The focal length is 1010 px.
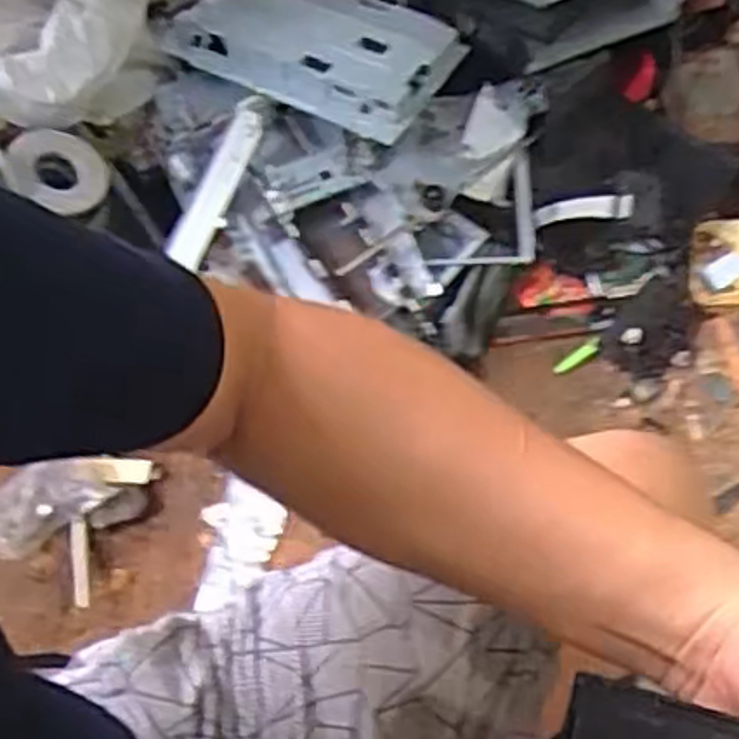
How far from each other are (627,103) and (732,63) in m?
0.184

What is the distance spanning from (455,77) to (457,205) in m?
0.158

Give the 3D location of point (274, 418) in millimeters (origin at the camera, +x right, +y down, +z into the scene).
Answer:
(-37, 19, 402)

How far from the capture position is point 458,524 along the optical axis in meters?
0.389

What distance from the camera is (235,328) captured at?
40.0cm

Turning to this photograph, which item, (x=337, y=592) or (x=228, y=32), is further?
(x=228, y=32)

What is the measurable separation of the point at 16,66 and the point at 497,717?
2.994ft

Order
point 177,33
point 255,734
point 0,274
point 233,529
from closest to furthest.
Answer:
point 0,274 < point 255,734 < point 233,529 < point 177,33

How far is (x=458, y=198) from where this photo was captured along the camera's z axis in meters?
1.109

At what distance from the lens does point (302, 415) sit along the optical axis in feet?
1.311

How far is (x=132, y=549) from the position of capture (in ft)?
3.504

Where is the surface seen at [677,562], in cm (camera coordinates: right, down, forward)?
(10.9, 6.8, 35.4)

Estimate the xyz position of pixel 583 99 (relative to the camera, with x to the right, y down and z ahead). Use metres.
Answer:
(0.246, -0.311, 1.136)

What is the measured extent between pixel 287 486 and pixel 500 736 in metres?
0.179

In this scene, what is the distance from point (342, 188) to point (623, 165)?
1.146ft

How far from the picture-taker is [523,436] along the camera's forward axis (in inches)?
15.10

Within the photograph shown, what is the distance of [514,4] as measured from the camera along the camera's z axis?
1168mm

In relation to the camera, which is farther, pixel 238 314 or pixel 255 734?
pixel 255 734

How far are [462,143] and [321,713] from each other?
2.534 ft

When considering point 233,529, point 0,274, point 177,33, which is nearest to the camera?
point 0,274

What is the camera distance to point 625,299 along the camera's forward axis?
3.825 feet

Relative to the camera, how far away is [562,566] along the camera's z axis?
37.2 centimetres
